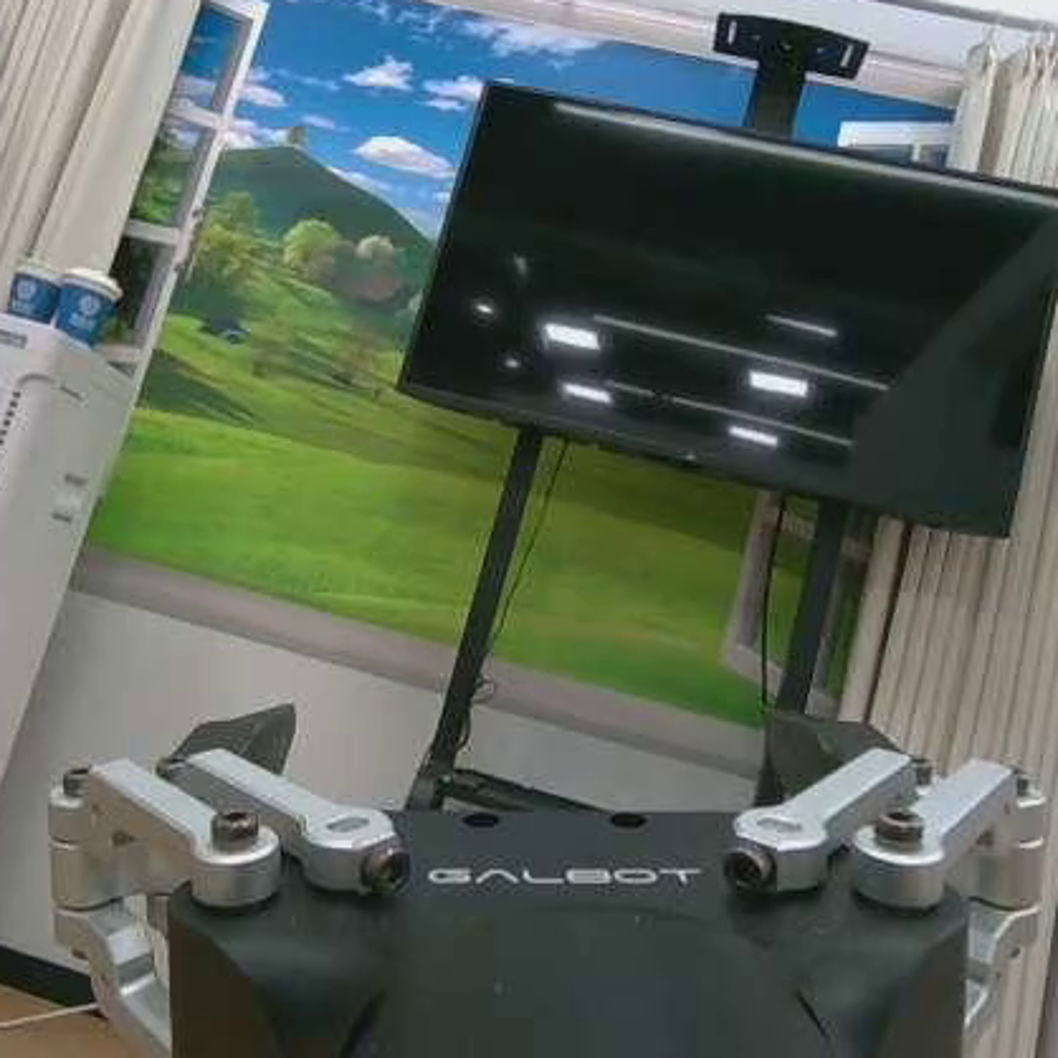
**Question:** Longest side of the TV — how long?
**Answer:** 0.94 metres

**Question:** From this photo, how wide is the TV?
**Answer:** 0.55 metres

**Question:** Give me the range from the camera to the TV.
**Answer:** 1.54 metres

